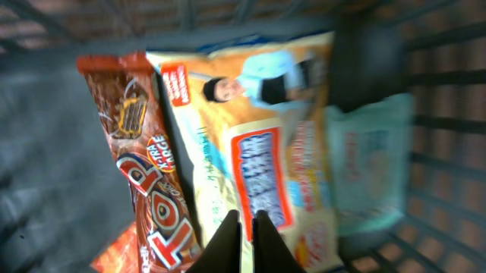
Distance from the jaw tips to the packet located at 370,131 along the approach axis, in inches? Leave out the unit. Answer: 4.9
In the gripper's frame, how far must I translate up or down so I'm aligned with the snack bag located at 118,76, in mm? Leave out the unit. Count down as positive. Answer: -34
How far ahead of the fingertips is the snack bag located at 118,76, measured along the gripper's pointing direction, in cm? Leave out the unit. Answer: 10.3
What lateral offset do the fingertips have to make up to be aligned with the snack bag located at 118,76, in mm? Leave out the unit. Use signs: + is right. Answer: -88
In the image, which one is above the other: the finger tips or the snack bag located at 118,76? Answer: The snack bag located at 118,76
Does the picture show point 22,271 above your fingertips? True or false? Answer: False
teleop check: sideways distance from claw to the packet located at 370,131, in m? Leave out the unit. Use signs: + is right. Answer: 0.110
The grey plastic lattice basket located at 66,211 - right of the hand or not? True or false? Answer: False
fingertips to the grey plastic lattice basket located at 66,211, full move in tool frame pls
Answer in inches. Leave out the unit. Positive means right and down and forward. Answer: [-5.8, 2.8, 3.2]
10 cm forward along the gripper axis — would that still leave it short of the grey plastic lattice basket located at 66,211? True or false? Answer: False
